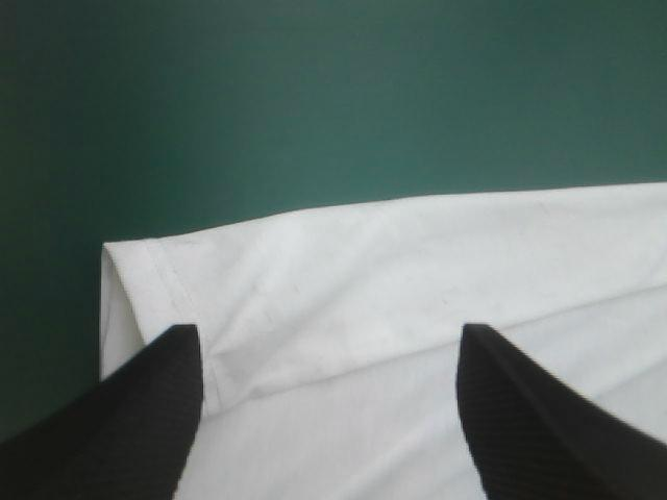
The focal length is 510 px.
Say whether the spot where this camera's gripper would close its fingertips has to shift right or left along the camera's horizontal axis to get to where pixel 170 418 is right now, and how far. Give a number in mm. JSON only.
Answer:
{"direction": "left", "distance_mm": 32}

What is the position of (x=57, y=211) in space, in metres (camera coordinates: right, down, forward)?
(-0.117, -0.005, 0.225)

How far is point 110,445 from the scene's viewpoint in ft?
0.241

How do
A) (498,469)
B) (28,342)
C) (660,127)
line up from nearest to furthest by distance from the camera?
(498,469), (28,342), (660,127)

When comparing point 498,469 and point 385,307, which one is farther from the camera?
point 385,307

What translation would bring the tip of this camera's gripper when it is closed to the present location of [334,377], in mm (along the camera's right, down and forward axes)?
(1, 38, 114)

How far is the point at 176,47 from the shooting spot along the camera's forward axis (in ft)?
0.820

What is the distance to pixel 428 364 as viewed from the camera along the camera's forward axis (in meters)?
0.244

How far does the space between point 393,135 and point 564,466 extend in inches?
8.18

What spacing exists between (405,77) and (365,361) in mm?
147

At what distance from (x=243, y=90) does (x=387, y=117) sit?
7.4 cm

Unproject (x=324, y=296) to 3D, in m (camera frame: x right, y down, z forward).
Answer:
(-0.002, 0.033, 0.239)

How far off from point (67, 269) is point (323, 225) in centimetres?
11.3

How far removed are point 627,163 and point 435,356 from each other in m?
0.156

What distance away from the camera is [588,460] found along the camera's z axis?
0.067m

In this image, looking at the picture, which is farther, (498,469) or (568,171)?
(568,171)

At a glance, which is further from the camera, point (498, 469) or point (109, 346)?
point (109, 346)

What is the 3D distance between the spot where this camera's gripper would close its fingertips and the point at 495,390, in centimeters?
3.7

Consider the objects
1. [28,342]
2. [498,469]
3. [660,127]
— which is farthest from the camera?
[660,127]

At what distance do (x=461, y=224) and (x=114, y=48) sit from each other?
188 millimetres

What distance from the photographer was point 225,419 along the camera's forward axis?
0.730ft

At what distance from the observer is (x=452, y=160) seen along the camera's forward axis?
0.268m

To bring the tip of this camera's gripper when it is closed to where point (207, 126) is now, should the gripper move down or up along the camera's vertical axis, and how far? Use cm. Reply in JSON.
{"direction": "up", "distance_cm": 7.8}

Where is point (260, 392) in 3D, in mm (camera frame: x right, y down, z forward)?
(-30, 73, 226)

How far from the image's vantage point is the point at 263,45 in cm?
25.9

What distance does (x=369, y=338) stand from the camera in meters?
0.240

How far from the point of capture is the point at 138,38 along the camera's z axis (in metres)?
0.247
